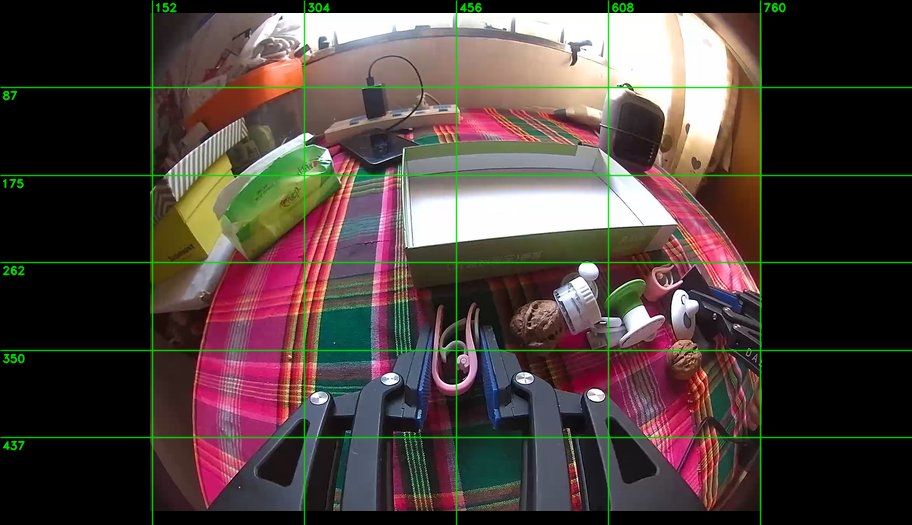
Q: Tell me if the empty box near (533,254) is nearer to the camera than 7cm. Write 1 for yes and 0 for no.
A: 0
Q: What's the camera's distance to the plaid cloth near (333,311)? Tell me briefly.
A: About 13.9cm.
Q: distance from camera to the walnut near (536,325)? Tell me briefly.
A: About 10.5cm.
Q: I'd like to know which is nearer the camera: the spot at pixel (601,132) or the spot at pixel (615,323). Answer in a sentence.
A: The spot at pixel (615,323) is the nearer one.
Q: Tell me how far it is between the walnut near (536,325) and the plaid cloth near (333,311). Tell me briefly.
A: Close to 12.3cm.
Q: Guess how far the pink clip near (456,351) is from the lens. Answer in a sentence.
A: It's roughly 11.5cm from the lens.
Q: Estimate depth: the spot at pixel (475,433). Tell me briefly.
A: Roughly 9.6cm.
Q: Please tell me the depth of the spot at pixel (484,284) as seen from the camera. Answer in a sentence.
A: I'd estimate 14.9cm.
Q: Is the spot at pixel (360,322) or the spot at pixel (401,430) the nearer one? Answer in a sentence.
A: That would be the spot at pixel (401,430).
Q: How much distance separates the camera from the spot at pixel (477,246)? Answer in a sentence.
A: The camera is 12.5cm from the spot at pixel (477,246).
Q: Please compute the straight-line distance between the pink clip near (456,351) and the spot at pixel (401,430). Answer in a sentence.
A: They're about 5.5cm apart.
